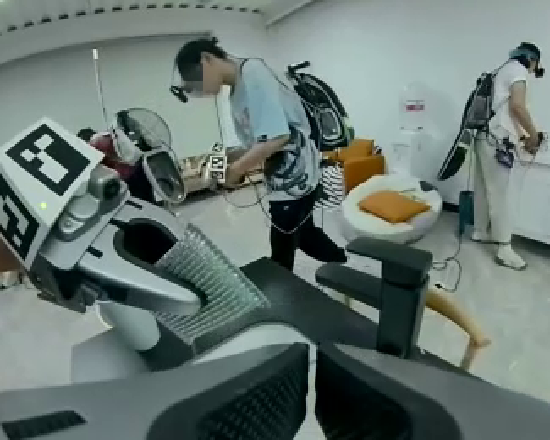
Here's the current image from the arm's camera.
Q: How far apart are the point at column 400, row 63 and the point at column 388, row 159 in real space, point to point (cm)? Roughly is fine.
A: 112
Q: How far does the point at column 449, row 39 sit from the point at column 359, row 214 (cm)? Roughly is fine.
A: 192
Q: Compare the point at column 85, row 327 with the point at column 388, row 159: which one is closer to the camera?
A: point at column 85, row 327
Q: Which sits closer to the camera, the point at column 359, row 214 or the point at column 390, row 335, in this frame?
A: point at column 390, row 335
Q: Quick sanity check: the point at column 400, row 63 more than 500cm out from the camera? Return a boolean.
A: False
Q: Of the point at column 107, row 46 and the point at column 449, row 39, which lies nearer to the camera?
A: point at column 449, row 39
